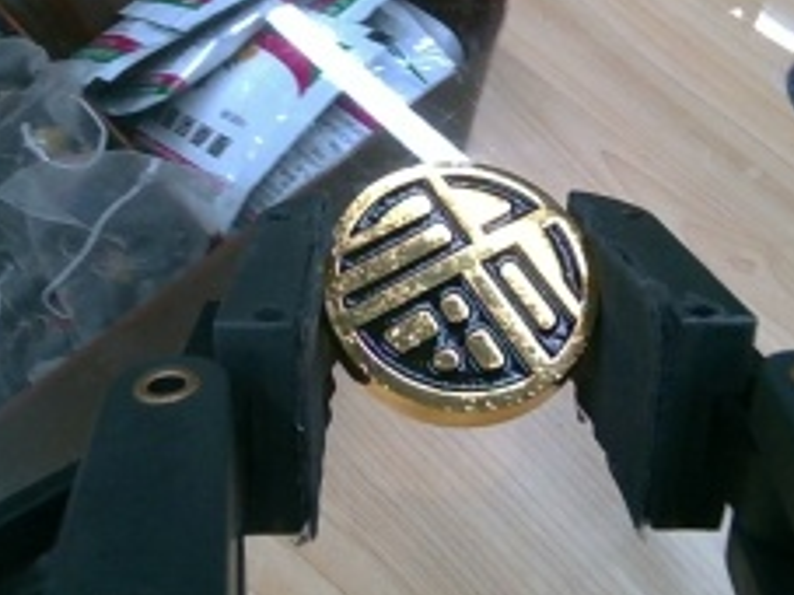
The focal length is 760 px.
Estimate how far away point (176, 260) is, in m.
0.19
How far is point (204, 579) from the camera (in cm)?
4.8
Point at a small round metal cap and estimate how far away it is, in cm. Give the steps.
Position in the image: (459, 295)
Endpoints: (459, 166), (459, 425)
Size in the image = 425 - 166 = 259 px
Physical size: about 3.4 cm
Depth = focal length * physical size / size in the image = 760 * 3.4 / 259 = 10.0 cm
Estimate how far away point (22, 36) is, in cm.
22.5
